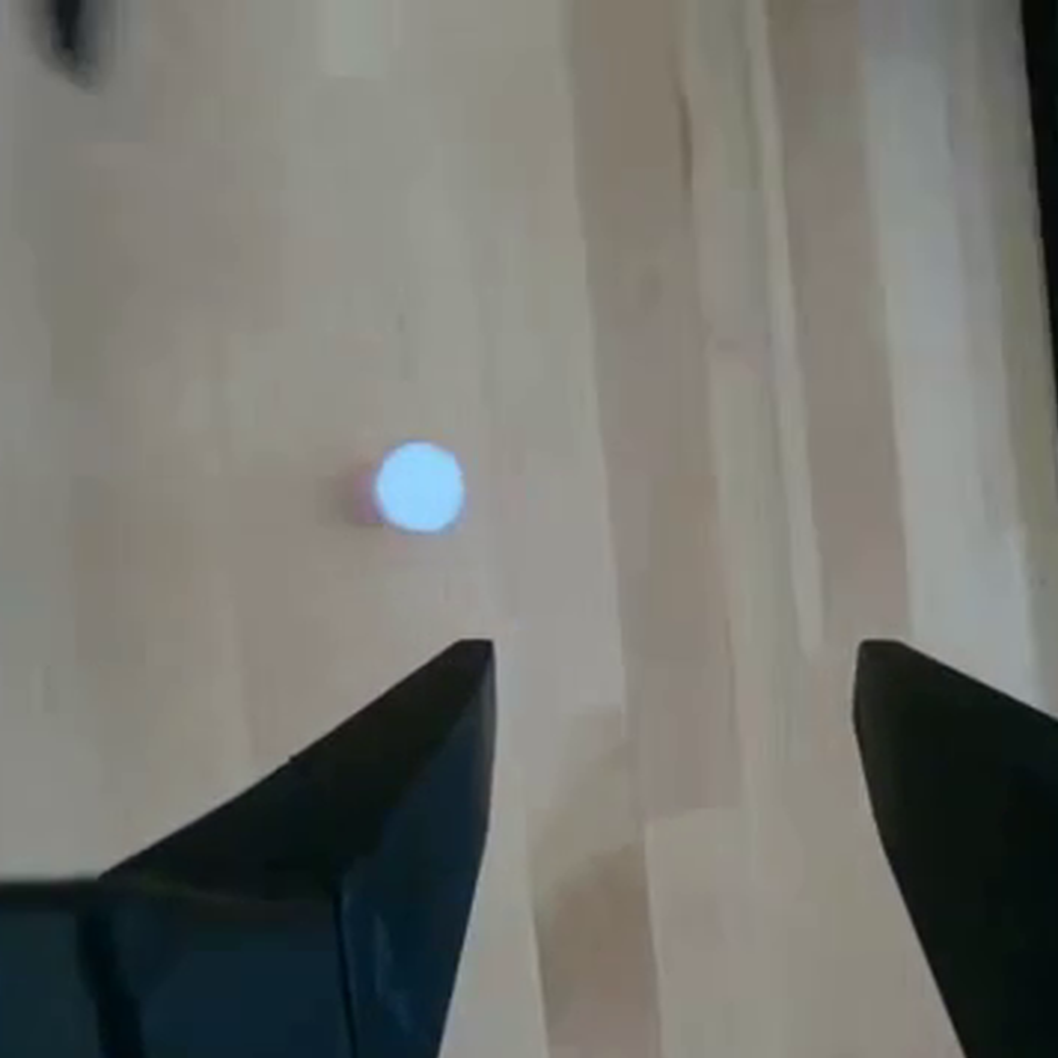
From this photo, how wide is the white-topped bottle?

2.8 cm

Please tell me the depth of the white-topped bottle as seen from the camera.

28.3 cm

